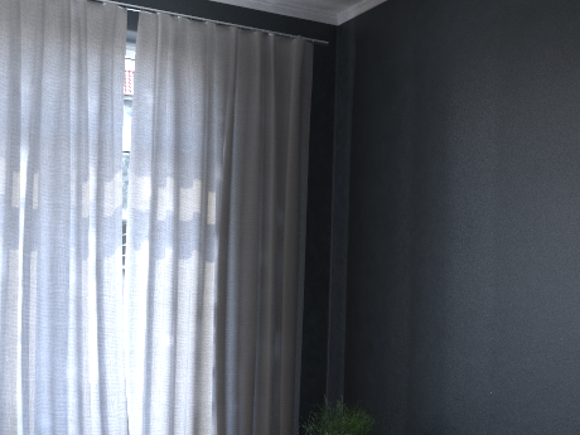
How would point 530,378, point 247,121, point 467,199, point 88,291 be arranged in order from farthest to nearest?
point 247,121
point 88,291
point 467,199
point 530,378

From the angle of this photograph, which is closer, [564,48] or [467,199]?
[564,48]

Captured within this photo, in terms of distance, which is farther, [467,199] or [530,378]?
[467,199]

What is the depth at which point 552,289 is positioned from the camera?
4.35m

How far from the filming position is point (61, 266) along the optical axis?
209 inches

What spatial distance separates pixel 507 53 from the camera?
4791 mm

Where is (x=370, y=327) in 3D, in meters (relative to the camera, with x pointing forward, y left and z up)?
(5.69, -0.41, -0.56)

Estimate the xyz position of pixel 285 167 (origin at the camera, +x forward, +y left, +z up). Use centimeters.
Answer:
(591, 2, 26)

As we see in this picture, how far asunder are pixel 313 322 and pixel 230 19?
164 cm

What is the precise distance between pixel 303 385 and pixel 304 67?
1.68 metres

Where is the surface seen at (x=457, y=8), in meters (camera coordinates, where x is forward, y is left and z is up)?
(5.19, -0.77, 0.96)

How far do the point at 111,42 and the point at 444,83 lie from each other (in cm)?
159

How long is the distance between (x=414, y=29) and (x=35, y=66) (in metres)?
1.78

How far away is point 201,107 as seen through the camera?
5744 millimetres

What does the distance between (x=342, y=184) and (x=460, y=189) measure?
1.18 metres

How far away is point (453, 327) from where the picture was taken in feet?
16.4

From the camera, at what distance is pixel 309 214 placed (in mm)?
6128

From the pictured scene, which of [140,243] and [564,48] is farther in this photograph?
[140,243]

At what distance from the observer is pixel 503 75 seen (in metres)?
4.80

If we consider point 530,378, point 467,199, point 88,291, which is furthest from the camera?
point 88,291

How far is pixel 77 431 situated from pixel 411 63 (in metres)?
2.37

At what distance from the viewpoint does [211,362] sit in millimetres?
5585

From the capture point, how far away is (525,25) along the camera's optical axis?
4691 millimetres
